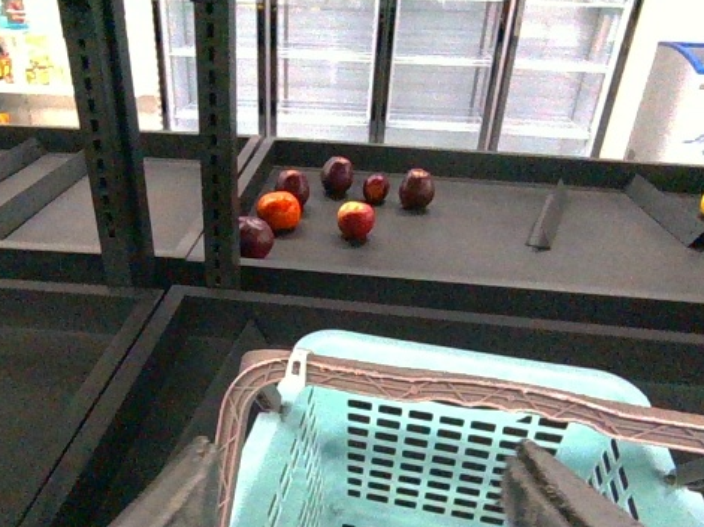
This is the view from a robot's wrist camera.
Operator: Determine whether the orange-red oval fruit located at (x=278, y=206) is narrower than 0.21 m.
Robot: yes
